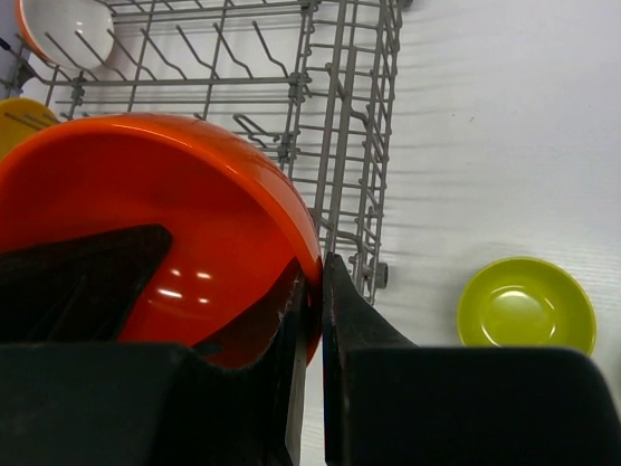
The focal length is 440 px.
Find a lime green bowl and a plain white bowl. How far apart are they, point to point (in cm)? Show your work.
Lime green bowl: pixel (522, 301), depth ≈ 42.0 cm
Plain white bowl: pixel (59, 9), depth ≈ 52.4 cm
Offset across the image ≈ 60.5 cm
Depth offset = 52.4 - 42.0 = 10.4 cm
Distance = √(offset across the image² + depth offset²) = √(60.5² + 10.4²) = 61.4 cm
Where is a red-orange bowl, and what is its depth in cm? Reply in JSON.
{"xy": [87, 177], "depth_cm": 15.2}
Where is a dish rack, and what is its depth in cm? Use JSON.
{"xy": [276, 48], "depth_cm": 53.8}
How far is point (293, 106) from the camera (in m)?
0.513
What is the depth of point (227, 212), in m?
0.177
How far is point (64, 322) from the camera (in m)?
0.142
